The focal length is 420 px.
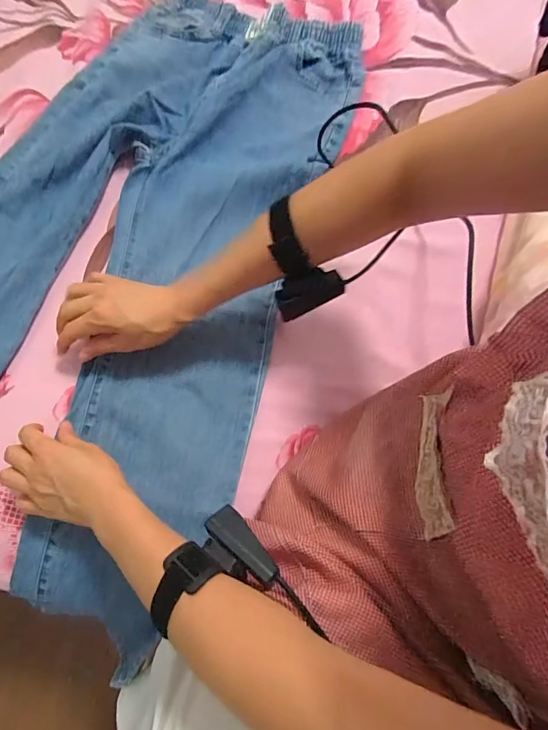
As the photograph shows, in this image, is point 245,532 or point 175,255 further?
point 175,255

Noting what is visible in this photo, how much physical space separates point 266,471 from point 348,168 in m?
0.31

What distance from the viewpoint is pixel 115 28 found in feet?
2.24

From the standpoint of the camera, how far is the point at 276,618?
260mm

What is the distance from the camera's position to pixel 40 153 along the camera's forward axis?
1.860 ft

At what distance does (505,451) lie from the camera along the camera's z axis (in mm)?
247

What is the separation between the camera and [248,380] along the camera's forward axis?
0.51 meters

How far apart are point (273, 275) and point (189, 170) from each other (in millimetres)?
263

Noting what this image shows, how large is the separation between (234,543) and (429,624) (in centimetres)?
16.0

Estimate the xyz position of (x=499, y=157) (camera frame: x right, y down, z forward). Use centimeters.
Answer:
(14.7, -13.5, 34.8)

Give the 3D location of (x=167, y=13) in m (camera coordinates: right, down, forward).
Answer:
(-0.172, -0.516, 0.681)

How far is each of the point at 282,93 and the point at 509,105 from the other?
401 mm

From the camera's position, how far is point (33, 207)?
528 mm

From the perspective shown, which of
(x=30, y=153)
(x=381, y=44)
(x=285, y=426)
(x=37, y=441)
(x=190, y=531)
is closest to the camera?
(x=37, y=441)

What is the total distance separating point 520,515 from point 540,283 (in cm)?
34.7

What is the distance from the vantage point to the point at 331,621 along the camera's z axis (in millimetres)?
316

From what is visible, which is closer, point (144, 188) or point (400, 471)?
point (400, 471)

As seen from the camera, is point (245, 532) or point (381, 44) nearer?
point (245, 532)

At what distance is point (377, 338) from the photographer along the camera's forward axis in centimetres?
56.8

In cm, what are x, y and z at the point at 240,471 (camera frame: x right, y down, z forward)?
(-4.2, 12.8, 46.4)

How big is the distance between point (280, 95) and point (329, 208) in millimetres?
337

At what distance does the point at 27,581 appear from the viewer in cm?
38.8

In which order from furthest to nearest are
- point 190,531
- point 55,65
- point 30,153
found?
point 55,65 → point 30,153 → point 190,531
